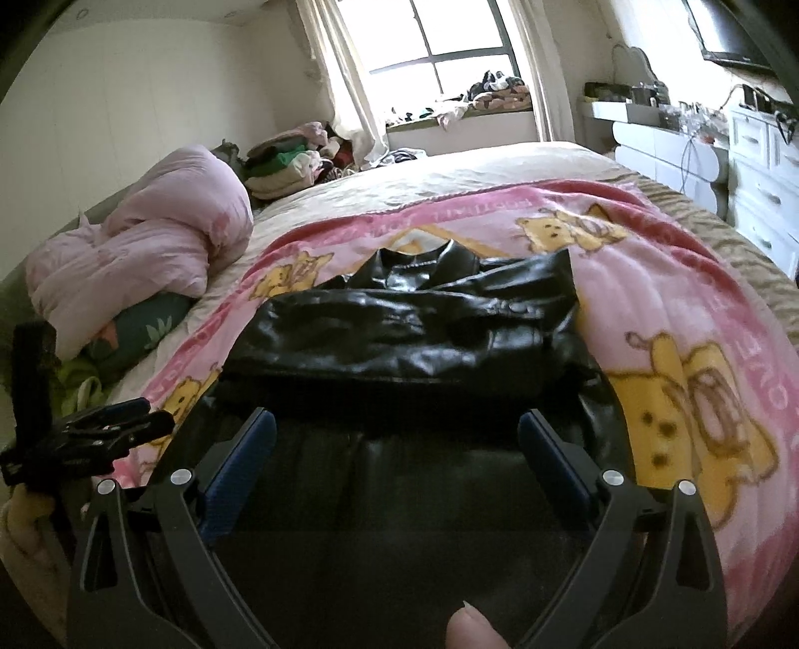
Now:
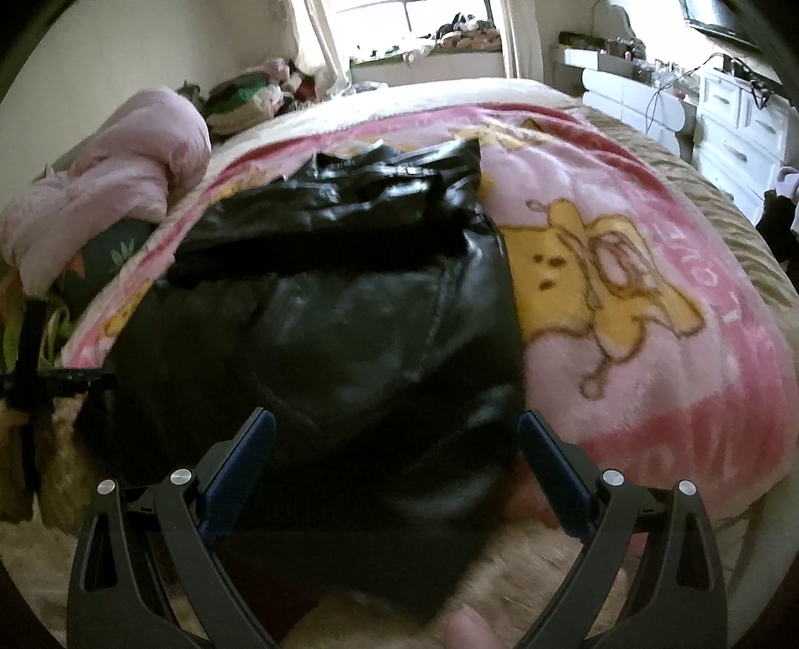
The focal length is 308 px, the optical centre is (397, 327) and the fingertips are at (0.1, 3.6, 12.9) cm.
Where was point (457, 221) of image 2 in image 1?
[570, 381]
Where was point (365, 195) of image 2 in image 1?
[459, 336]
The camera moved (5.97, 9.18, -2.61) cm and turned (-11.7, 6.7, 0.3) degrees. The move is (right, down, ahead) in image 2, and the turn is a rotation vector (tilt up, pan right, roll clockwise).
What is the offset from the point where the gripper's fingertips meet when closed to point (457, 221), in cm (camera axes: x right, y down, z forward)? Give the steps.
In image 1: (570, 381)
Lens distortion: too large to triangulate
Depth by eye ≈ 25.7 cm
Right of the camera ≈ 5.3 cm
Down from the camera ≈ -9.4 cm
From the fingertips = (right, down, depth) − fingertips = (5.3, -9.4, 25.7) − (0.1, 3.6, 12.9) = (5.2, -13.0, 12.8) cm
Between the fingers? no
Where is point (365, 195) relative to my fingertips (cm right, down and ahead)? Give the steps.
In image 1: (459, 336)
Lens distortion: too large to triangulate
Depth by eye ≈ 31.7 cm
Right of the camera ≈ -3.5 cm
Down from the camera ≈ -14.6 cm
From the fingertips = (right, down, depth) − fingertips = (-3.5, -14.6, 31.7) − (0.1, 3.6, 12.9) = (-3.6, -18.2, 18.8) cm
Between the fingers? no
